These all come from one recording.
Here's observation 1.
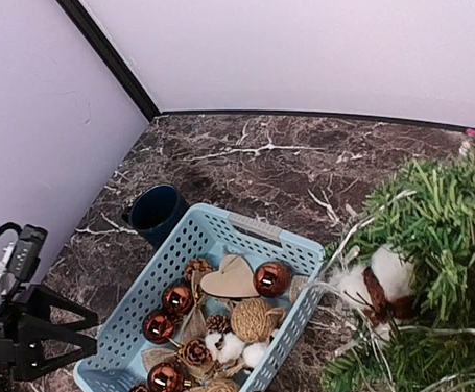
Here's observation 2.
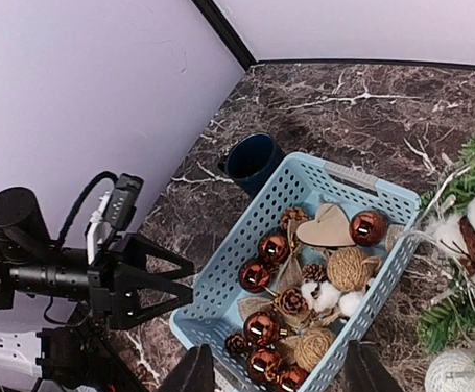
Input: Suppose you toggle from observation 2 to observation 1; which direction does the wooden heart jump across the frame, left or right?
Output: Left.
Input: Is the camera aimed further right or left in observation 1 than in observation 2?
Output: Right.
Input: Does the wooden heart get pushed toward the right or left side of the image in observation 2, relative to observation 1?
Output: Right.
